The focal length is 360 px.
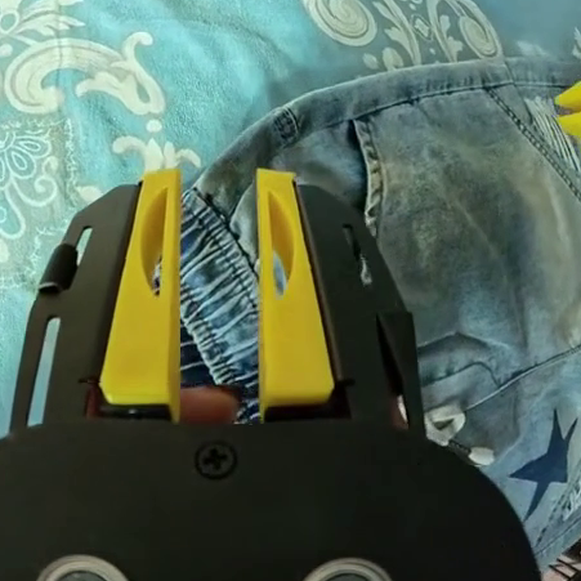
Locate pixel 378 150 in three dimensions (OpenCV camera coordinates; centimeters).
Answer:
(7.2, -10.5, 26.6)

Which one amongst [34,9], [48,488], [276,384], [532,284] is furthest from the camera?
[532,284]

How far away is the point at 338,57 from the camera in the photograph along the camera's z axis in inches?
11.60

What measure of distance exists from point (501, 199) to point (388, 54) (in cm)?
18.3

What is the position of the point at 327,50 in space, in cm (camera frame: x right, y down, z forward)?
(4.5, -22.1, 29.2)

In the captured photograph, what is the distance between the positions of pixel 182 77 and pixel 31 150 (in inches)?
5.53

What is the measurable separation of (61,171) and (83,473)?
0.255 meters

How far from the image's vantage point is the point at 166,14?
0.243 m

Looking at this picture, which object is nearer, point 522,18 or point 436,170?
point 436,170

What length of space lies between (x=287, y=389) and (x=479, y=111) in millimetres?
380

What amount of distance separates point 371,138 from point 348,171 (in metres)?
0.034

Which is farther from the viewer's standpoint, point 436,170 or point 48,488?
point 436,170

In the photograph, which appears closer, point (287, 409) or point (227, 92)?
point (287, 409)

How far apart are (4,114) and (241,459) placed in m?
0.315

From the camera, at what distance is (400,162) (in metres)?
0.270

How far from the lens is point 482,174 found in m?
0.306

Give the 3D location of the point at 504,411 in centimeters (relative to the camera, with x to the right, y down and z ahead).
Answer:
(22.5, 13.7, 34.9)

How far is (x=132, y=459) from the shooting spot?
2.08 inches

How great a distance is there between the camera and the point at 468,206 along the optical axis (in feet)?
0.961

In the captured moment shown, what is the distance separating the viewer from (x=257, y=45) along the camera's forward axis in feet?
0.886

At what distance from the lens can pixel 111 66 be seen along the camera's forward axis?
0.763 feet

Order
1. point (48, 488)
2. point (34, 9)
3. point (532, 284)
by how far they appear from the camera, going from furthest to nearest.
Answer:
point (532, 284)
point (34, 9)
point (48, 488)

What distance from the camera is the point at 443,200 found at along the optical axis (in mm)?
281
